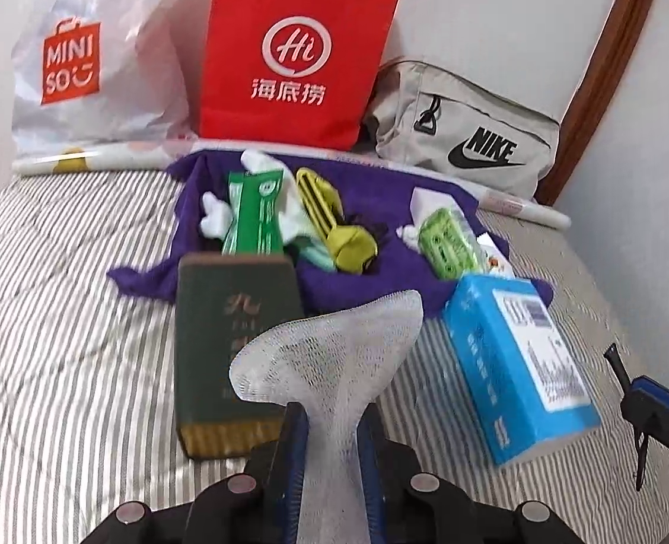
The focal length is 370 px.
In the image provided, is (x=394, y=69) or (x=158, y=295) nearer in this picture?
(x=158, y=295)

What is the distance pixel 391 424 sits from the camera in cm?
24.3

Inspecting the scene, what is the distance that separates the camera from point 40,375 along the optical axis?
195 millimetres

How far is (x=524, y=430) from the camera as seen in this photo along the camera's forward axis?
0.209m

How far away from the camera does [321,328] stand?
0.413 feet

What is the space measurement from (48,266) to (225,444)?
0.250 metres

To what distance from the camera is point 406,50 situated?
532 millimetres

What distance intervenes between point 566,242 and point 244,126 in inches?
22.91

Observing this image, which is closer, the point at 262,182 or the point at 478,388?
the point at 478,388

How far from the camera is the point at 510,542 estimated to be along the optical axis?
5.4 cm

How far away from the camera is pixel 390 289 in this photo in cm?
29.5

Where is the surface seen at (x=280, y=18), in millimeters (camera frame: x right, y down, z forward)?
(-64, -320, 370)

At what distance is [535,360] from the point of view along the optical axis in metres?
0.243

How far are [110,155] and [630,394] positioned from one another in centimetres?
53.1

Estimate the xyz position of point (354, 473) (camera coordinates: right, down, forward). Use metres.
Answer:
(0.007, 0.067, 0.108)

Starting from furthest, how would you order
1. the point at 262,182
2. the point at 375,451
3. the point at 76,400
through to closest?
the point at 262,182 > the point at 76,400 > the point at 375,451

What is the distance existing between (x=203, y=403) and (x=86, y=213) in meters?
0.296

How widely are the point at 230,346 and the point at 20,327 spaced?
20.4 cm

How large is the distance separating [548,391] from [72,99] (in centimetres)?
55.5

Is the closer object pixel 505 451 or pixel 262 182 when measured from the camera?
pixel 505 451

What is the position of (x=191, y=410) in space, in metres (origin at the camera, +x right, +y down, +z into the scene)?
(-0.069, 0.065, 0.156)

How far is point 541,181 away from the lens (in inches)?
29.15

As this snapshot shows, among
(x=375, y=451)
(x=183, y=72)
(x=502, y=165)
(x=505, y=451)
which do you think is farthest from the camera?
(x=502, y=165)
